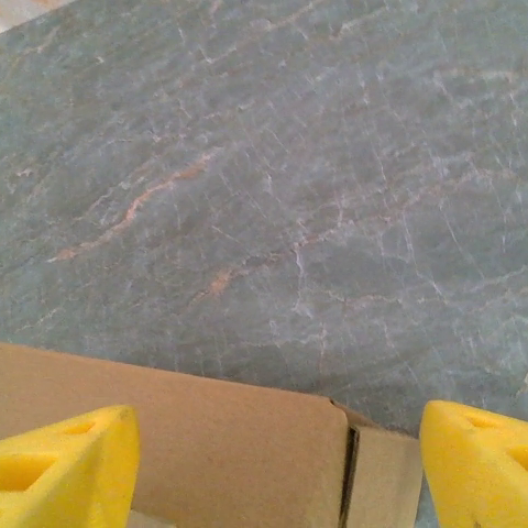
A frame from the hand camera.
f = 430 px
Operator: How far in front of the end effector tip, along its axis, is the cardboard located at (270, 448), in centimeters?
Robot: The forward offset of the cardboard located at (270, 448) from the gripper's fingertips along the tool axis is 1 cm.
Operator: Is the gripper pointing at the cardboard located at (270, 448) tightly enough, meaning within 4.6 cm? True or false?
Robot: true
